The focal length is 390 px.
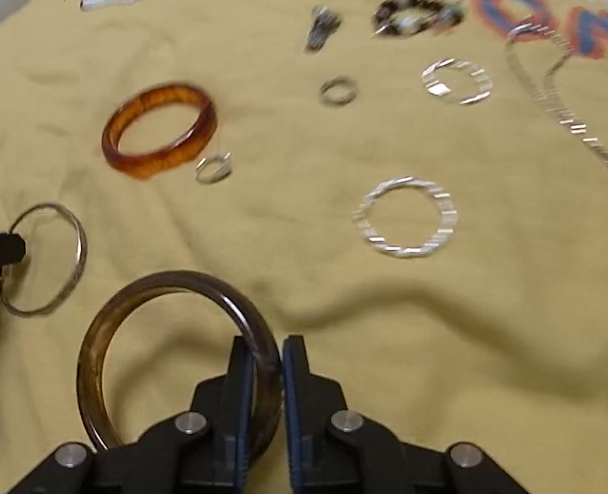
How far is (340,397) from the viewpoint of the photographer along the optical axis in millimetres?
91

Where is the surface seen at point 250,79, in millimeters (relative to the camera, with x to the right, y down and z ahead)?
(-32, -107, 230)

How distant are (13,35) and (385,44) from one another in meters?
0.629

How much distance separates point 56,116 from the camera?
255 millimetres

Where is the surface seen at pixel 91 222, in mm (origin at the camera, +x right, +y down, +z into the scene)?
(-118, -13, 193)

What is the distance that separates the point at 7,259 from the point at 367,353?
192 millimetres

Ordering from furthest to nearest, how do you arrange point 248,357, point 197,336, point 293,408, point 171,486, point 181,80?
1. point 181,80
2. point 197,336
3. point 248,357
4. point 293,408
5. point 171,486

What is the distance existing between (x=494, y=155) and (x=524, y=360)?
10.1cm

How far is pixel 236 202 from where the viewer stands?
0.182 metres

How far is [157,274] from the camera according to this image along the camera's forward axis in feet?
0.417

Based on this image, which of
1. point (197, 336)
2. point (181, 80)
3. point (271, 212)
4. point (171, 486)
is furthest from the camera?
point (181, 80)

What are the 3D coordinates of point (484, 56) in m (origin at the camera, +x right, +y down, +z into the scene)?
(0.126, -0.127, 0.221)

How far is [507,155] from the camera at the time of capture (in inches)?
6.91

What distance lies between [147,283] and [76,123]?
0.195m

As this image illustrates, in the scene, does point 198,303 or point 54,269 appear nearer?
point 198,303

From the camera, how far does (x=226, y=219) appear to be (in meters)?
0.177

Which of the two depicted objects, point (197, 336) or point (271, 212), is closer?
point (197, 336)

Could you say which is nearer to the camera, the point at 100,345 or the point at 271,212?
the point at 100,345

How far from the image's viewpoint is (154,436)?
2.76 inches

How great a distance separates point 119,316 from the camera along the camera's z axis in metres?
0.128

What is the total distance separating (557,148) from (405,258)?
117 mm

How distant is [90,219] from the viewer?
0.194m

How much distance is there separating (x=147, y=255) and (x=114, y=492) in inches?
5.11
